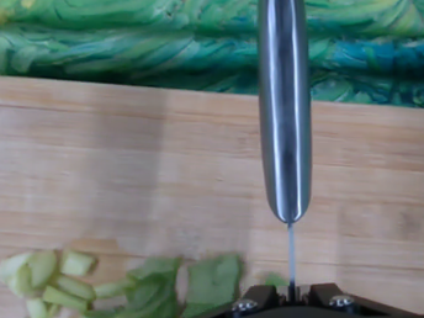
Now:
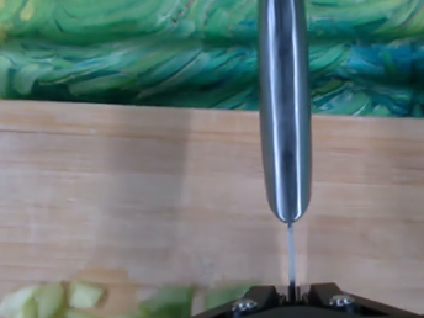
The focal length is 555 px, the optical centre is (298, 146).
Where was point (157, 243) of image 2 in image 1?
[145, 216]
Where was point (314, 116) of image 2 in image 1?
hidden
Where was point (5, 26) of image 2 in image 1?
[7, 12]
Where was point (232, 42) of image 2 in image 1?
[222, 33]
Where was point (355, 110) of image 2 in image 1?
[337, 96]
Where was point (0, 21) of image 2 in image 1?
[2, 7]
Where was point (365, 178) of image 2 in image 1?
[344, 161]
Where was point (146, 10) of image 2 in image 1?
[142, 3]
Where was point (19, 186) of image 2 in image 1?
[16, 159]
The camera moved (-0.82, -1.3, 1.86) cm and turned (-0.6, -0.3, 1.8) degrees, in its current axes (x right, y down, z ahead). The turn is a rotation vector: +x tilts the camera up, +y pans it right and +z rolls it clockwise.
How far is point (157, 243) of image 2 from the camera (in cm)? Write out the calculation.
Same point in image 1: (145, 216)
Lens distortion: small
With the camera's turn undone = (145, 216) rotated by (0.6, 0.3, -1.8) degrees = (150, 215)
Disparity in y = 215 - 243 = -28 px
Pixels from centre = 215 - 146 = 69 px
Depth = (focal length × move down - pixels from centre × move ahead) / disparity = (555 × (-1.3) - 69 × 1.86) / (-28) = (-721.5 - 128.34) / (-28) = -849.84 / (-28) = 30.4 cm
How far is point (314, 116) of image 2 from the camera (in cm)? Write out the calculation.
Same point in image 1: hidden, so can't triangulate
Estimated depth ≈ 32.2 cm
